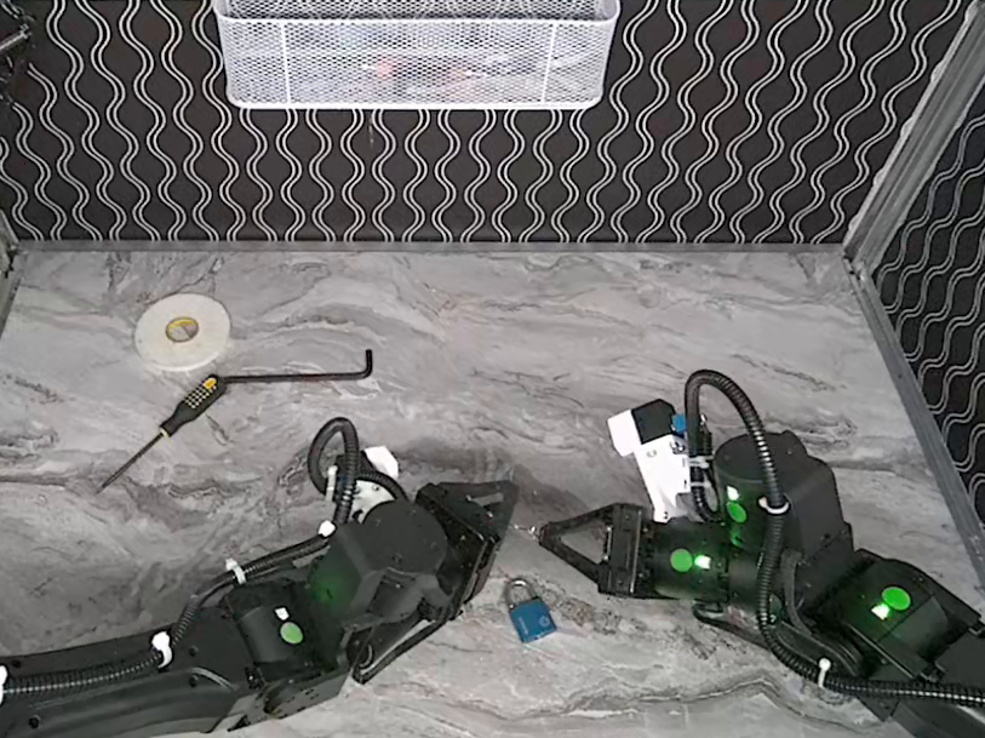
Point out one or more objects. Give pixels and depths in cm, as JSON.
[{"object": "white wire mesh basket", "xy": [425, 30], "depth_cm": 61.4}, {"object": "yellow black screwdriver", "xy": [210, 388], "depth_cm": 105.2}, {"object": "white tape roll", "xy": [184, 331], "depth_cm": 113.2}]
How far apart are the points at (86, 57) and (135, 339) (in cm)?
33.7
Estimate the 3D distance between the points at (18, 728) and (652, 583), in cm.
42.3
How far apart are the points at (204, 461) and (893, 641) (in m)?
0.703
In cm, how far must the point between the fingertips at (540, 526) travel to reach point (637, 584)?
10.8
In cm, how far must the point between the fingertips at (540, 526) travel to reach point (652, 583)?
10.8
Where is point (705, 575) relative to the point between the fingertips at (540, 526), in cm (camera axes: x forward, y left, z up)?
-11.0, -9.4, -1.1
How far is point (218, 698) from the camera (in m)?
0.531
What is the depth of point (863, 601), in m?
0.543
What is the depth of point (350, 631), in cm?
57.5
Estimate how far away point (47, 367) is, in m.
1.098
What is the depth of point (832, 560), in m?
0.570
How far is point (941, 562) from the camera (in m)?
0.944
